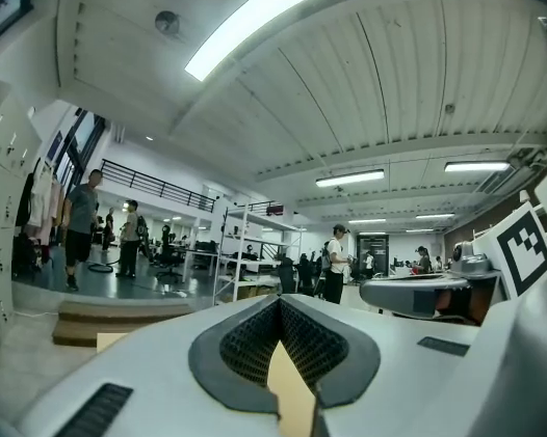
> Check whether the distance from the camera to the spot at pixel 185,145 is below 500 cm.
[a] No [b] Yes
b
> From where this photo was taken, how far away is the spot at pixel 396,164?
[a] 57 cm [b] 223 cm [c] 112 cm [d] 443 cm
b
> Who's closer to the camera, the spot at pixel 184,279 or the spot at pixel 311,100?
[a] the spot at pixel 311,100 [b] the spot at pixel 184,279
a
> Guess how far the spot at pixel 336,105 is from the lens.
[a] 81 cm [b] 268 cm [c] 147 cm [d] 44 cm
c
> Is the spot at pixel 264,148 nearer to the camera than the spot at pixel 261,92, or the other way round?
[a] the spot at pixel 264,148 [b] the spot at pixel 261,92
b
